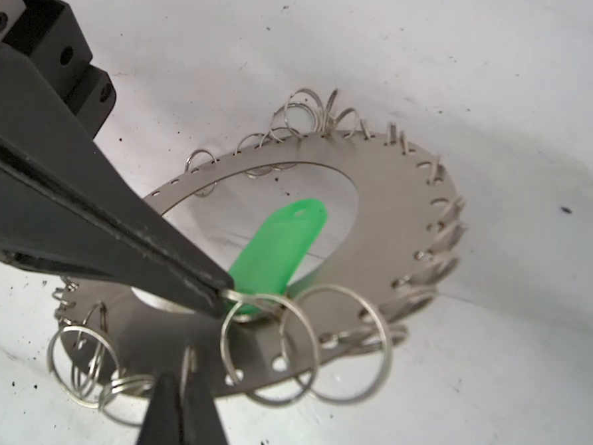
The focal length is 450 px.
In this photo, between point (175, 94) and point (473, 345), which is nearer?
point (473, 345)

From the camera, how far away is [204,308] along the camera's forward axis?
4.38 inches

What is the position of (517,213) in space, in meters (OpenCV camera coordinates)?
(0.080, -0.006, 0.201)

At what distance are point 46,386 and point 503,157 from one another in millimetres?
245

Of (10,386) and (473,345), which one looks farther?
(10,386)

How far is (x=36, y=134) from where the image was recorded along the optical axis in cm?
9.5

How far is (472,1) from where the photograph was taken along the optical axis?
0.214 meters

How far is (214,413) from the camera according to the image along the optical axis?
0.279 ft

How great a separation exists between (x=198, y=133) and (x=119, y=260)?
0.471 ft

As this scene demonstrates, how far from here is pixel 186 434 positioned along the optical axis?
7.9cm

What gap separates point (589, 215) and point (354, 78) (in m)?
0.099

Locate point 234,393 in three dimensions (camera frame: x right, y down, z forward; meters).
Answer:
(-0.015, 0.035, 0.106)

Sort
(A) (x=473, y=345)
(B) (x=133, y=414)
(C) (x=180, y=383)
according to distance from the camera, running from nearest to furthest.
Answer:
(C) (x=180, y=383) < (A) (x=473, y=345) < (B) (x=133, y=414)

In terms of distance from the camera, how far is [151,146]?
0.240 meters

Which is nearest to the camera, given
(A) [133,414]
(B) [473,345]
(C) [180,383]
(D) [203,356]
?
(C) [180,383]

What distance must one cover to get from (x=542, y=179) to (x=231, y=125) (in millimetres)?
132

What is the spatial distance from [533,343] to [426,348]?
0.112ft

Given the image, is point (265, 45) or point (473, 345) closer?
point (473, 345)

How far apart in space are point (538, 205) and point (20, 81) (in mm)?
188

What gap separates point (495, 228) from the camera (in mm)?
201

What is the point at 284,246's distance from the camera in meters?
0.133

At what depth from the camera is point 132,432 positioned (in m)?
0.221

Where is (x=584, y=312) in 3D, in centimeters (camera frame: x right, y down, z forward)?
(9.4, 2.6, 19.3)
